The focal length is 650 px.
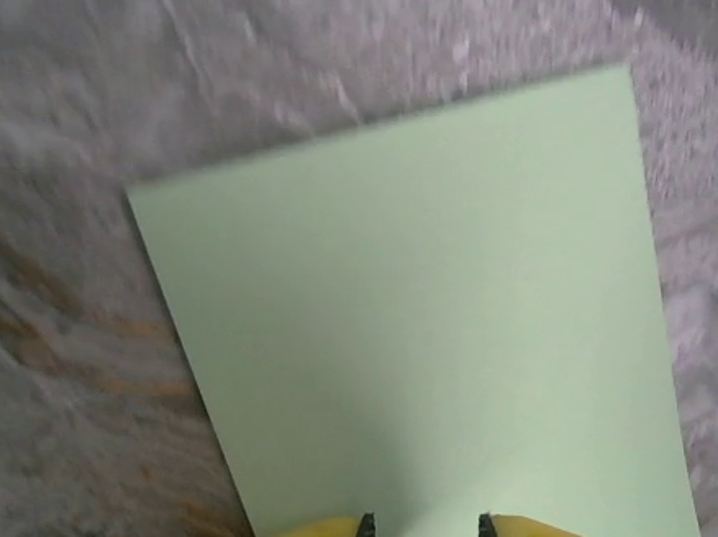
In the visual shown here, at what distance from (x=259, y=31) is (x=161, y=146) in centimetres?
2.0

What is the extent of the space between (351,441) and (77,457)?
0.120 ft

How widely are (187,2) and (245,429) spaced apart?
54 millimetres

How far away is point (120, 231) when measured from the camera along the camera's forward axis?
0.254ft

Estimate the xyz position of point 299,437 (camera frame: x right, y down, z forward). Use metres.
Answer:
(-0.008, 0.024, 0.090)

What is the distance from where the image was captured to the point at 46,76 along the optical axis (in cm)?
7.4

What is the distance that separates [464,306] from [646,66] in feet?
0.216

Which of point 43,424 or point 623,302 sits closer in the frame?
point 43,424

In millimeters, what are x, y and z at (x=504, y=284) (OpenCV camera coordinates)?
(25, 3, 109)

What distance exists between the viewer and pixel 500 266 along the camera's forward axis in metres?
0.108

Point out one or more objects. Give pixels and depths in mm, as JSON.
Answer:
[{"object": "paper", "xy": [427, 341], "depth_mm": 101}]

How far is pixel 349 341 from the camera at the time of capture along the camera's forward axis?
93mm

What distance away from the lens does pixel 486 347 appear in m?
0.107

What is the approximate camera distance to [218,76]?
8.3cm

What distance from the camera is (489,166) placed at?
10.6 cm

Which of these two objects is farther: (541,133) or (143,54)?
(541,133)

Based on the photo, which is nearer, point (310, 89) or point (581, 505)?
point (310, 89)

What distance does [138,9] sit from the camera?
78mm
